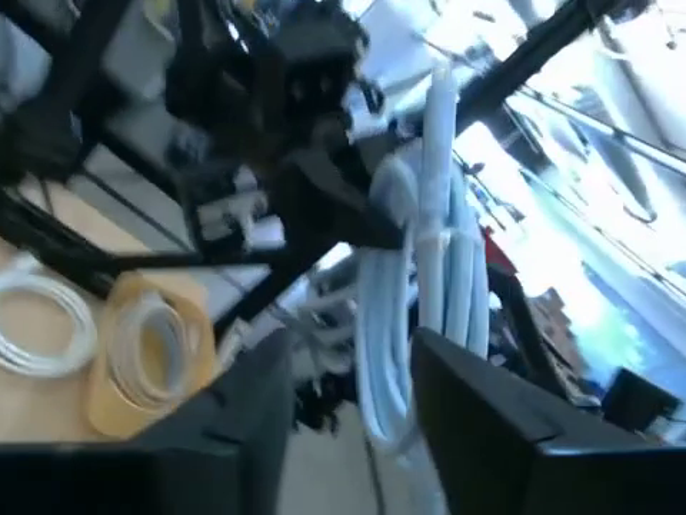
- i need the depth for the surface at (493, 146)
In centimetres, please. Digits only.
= 500.2
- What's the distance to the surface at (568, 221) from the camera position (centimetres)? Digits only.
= 497.3
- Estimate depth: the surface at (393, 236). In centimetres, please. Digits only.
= 24.2
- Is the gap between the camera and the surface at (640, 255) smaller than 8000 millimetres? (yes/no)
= yes
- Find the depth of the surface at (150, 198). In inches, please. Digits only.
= 90.6
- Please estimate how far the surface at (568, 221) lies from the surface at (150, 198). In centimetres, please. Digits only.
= 425.0
